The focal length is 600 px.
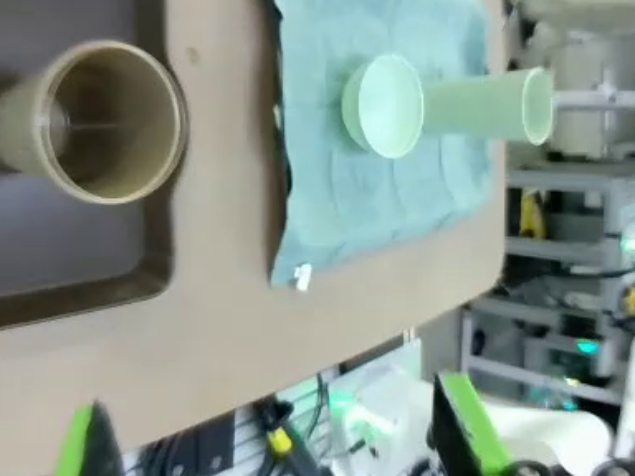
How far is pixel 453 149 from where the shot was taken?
0.817 meters

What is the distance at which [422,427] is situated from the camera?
888 mm

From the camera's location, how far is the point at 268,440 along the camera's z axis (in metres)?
0.855

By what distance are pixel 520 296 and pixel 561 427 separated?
1.802 metres

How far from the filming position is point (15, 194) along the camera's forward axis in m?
0.423

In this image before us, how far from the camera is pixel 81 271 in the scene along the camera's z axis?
472mm

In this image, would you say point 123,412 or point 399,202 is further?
point 399,202

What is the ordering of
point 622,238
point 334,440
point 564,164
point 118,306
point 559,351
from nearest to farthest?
point 118,306 < point 334,440 < point 622,238 < point 564,164 < point 559,351

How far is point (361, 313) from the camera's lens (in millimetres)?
736

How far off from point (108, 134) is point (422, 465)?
780 mm

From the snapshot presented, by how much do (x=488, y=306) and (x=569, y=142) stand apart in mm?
1371

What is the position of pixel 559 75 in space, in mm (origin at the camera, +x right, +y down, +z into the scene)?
(1414, -931, 3211)

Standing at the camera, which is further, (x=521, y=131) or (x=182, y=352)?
(x=521, y=131)

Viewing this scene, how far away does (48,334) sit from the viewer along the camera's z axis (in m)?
0.461

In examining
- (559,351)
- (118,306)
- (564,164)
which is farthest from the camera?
(559,351)

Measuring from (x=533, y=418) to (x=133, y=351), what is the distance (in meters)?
0.595

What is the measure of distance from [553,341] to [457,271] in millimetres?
2442

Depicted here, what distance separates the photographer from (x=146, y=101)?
0.351 meters

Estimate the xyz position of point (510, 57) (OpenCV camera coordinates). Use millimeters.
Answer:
(944, -875, 2737)

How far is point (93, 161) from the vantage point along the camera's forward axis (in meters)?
0.402

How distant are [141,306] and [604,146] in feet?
12.630

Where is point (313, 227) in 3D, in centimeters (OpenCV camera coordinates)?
(-0.4, -1.1, 62.3)

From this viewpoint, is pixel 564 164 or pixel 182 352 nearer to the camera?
pixel 182 352
